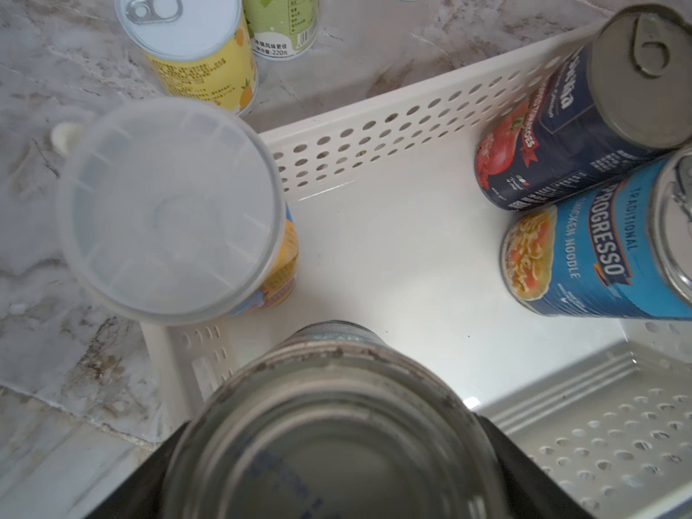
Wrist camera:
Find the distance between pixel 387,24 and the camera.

The camera is 26cm from pixel 387,24.

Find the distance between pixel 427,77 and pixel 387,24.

Close to 6cm.

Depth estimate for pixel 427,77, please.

It's about 26cm away.

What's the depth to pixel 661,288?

I'd say 15cm.

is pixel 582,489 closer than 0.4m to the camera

Yes

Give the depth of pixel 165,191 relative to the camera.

About 8cm.

